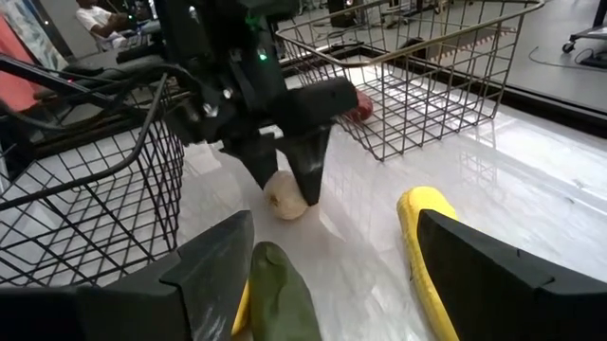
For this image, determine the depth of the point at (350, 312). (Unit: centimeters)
Somewhere near 21.5 centimeters.

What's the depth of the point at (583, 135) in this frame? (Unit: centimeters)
Maybe 31.5 centimeters.

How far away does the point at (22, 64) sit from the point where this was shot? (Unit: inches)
About 21.4 inches from the camera.

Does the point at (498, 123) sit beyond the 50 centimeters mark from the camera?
No.

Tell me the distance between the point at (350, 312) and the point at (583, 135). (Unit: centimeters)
Roughly 30.4 centimeters.

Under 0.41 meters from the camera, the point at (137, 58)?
No.

